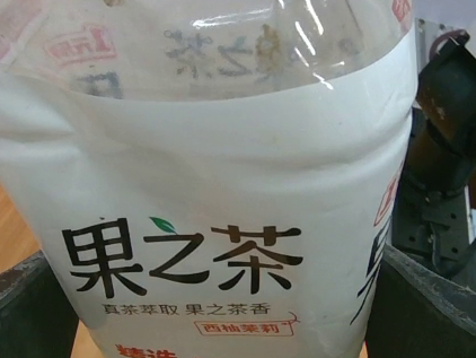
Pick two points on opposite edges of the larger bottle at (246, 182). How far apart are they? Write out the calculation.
Physical span ~ 7.0 cm
Opposite edges: (2, 182), (395, 182)
Apparent span = 395 - 2 = 393 px
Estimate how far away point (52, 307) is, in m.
0.11
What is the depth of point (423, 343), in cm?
10.0
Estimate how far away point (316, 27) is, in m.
0.07
